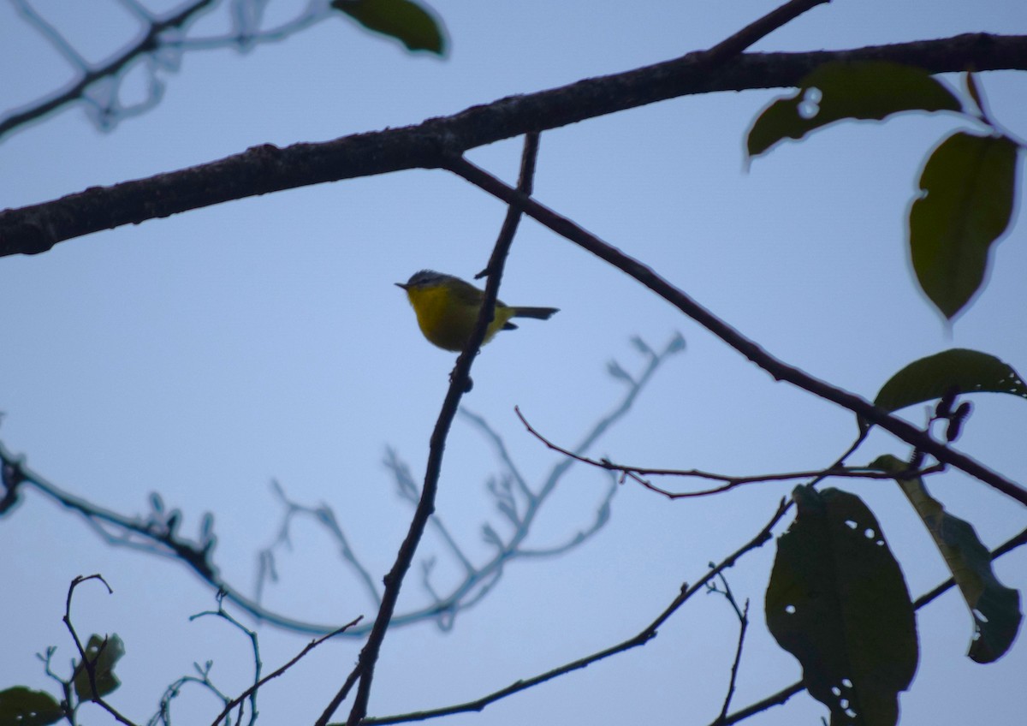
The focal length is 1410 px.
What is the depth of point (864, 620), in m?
1.009
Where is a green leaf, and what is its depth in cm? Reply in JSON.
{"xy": [847, 99], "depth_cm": 90.4}
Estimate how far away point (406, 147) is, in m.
0.972
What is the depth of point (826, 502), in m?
1.041
